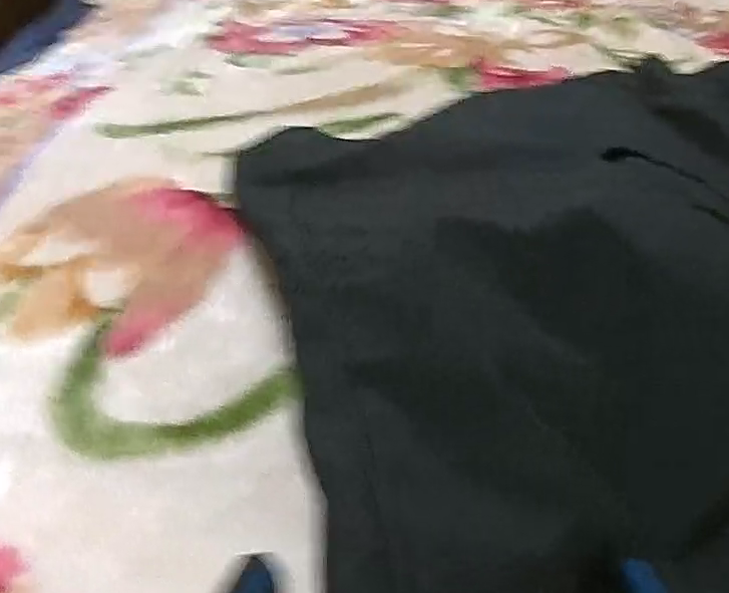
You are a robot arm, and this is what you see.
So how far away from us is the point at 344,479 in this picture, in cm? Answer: The depth of the point at 344,479 is 12.2 cm.
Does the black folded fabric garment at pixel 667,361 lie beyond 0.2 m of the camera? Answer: no
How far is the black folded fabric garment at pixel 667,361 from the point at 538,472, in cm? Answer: As the crow flies, the black folded fabric garment at pixel 667,361 to the point at 538,472 is 4.1 cm.
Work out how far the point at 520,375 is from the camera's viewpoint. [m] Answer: Along the camera's viewing axis, the point at 520,375 is 0.128 m out.
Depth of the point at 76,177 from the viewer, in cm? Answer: Measured from the camera, the point at 76,177 is 34.5 cm away.
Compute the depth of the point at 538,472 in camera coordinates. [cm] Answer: From where the picture was taken, the point at 538,472 is about 11.0 cm away.
